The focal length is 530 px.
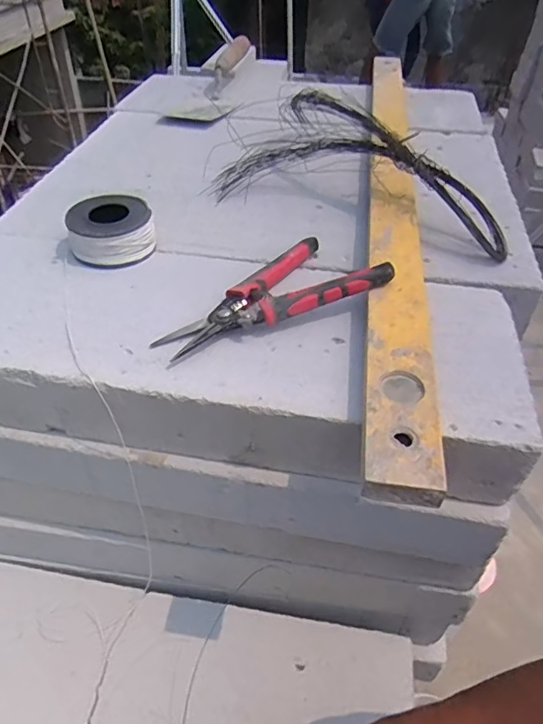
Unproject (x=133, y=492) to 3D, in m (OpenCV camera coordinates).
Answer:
(-0.127, 0.120, 0.484)

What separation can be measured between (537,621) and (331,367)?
130.3cm

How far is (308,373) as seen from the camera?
42.0cm

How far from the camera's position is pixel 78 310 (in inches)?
18.69

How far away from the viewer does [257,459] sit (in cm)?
43.3

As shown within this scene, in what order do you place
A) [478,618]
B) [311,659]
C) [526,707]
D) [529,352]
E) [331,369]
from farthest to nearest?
[529,352] > [478,618] > [311,659] > [331,369] > [526,707]

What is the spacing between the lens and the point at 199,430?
0.42m

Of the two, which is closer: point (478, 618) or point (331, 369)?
point (331, 369)

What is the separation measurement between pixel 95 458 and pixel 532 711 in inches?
14.19

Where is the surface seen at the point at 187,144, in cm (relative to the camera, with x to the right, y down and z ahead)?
(-11.8, -30.4, 73.5)

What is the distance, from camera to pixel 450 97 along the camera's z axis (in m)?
0.88

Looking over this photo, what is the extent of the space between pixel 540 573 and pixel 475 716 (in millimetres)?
1308

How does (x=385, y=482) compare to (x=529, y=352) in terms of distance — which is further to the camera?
(x=529, y=352)

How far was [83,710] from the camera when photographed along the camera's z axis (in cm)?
50.8

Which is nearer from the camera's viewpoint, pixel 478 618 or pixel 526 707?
pixel 526 707

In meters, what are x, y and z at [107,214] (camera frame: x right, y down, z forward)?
(-0.165, -0.147, 0.528)

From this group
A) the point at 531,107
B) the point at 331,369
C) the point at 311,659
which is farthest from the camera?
the point at 531,107

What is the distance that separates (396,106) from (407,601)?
683mm

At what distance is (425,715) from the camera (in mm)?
329

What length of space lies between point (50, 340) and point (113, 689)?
35.0cm

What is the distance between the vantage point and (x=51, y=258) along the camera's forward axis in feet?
1.78

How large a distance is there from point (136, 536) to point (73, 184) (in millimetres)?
439

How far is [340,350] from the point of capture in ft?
1.45
